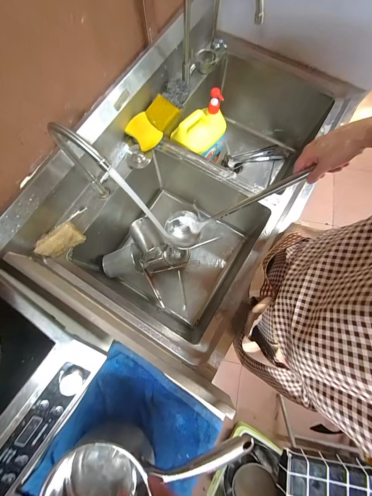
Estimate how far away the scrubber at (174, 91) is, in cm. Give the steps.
Endpoints: (185, 80), (172, 104)
True size ≈ 9.0 cm
Size in pixels = sqrt((185 - 172)^2 + (104 - 80)^2) = 27 px
Focal length ≈ 210 px
Depth = focal length * true size / size in pixels = 210 * 9.0 / 27 = 70.0 cm
